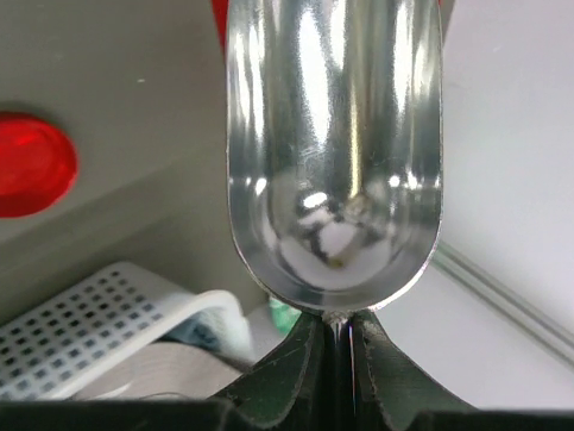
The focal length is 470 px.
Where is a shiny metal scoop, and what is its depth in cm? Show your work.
Location: (359, 218)
Edge pixels: (227, 134), (441, 134)
Apparent size = 441 - 227 = 214 px
Actual size: about 5.6 cm
Distance from the camera = focal length * actual size / apparent size = 470 * 5.6 / 214 = 12.3 cm
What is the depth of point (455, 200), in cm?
68.9
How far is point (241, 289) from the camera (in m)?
0.552
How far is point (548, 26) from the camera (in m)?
0.473
